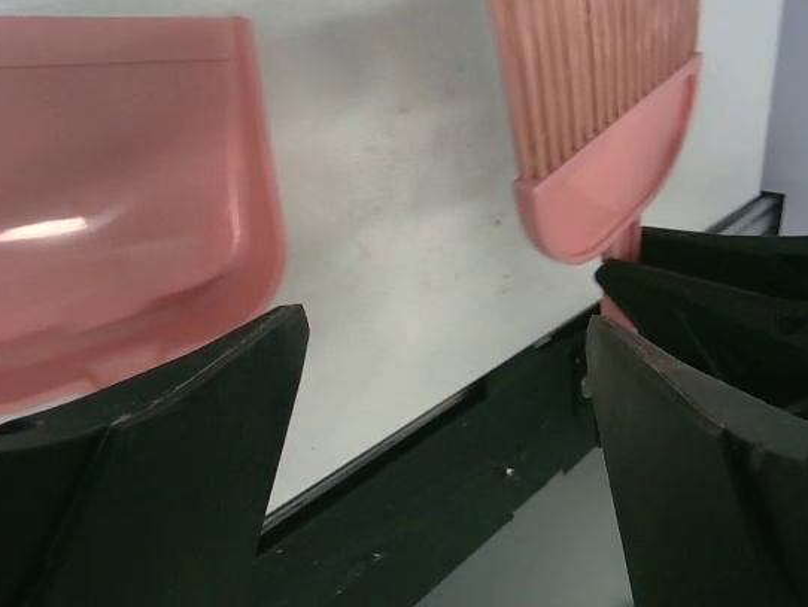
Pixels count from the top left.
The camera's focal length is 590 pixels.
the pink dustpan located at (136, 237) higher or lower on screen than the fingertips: higher
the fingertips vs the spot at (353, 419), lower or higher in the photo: higher
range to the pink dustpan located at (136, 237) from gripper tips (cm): 15
